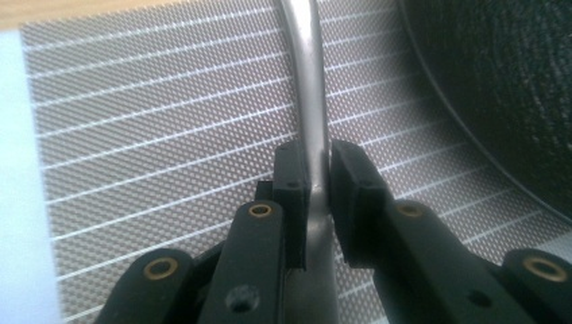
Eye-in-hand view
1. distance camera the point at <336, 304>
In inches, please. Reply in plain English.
From the viewpoint of this photo, the point at <336, 304> is 3.5 in away.
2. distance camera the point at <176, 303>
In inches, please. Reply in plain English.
From the viewpoint of this photo, the point at <176, 303> is 2.0 in away.
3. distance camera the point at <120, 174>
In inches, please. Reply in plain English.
From the viewpoint of this photo, the point at <120, 174> is 4.2 in away.
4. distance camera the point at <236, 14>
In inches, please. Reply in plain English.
From the viewpoint of this photo, the point at <236, 14> is 5.2 in away.
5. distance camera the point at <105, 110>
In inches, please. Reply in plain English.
From the viewpoint of this photo, the point at <105, 110> is 4.4 in away.
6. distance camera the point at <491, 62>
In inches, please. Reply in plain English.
From the viewpoint of this photo, the point at <491, 62> is 5.2 in away.
